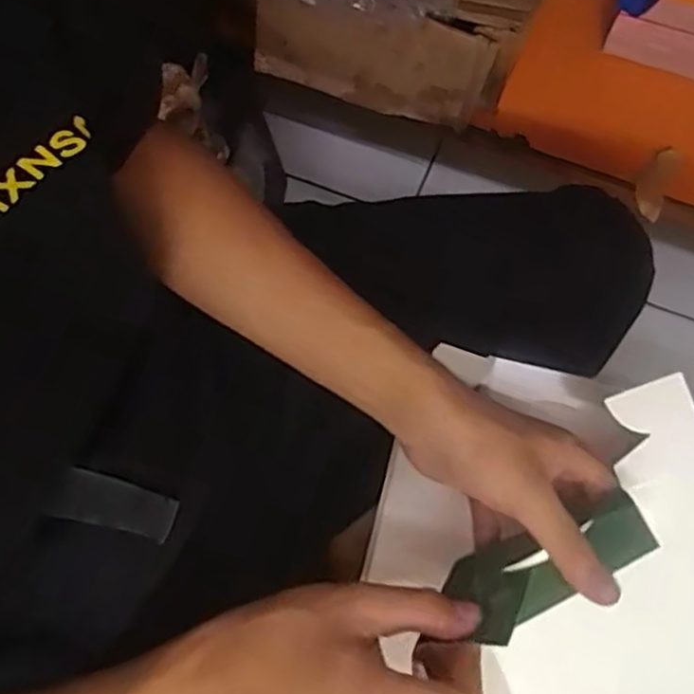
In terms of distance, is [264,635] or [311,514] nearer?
[264,635]

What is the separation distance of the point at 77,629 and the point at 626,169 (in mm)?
657

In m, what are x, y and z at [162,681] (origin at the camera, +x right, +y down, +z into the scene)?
(-0.078, 0.144, 0.380)

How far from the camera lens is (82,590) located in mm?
399

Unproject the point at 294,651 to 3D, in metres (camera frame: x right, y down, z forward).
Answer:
(-0.019, 0.133, 0.370)

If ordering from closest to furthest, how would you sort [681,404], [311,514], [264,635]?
[264,635] → [681,404] → [311,514]

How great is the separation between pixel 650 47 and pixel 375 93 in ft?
1.15

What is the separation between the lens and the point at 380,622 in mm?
383

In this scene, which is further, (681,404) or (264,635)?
(681,404)

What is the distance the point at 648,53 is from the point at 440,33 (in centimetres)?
31.7

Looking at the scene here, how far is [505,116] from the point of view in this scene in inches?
31.58

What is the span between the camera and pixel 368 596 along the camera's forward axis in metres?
0.39

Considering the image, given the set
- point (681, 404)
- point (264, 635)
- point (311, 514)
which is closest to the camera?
point (264, 635)

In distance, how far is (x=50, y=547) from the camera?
0.39 m

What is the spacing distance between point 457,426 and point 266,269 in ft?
0.45

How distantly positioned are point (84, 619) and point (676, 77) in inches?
31.60

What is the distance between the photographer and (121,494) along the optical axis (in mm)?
384

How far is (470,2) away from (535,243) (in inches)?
11.33

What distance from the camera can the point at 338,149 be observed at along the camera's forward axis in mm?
1159

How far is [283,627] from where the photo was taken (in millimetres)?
380

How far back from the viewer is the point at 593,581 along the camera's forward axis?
0.39 metres

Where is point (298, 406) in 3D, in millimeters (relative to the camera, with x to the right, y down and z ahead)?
(-33, 39, 599)
